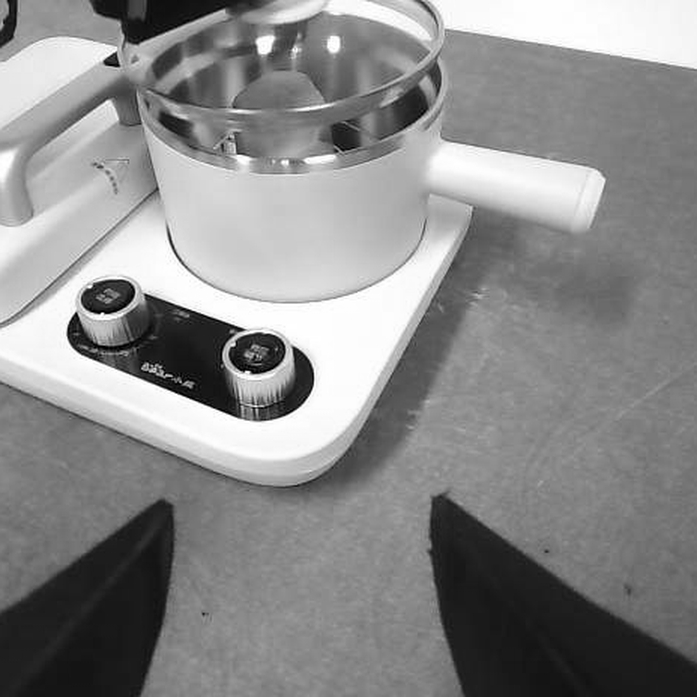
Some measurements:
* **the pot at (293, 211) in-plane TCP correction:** Left by 0.1 inches / up by 0.9 inches.
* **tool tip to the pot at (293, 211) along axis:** 8.4 inches.
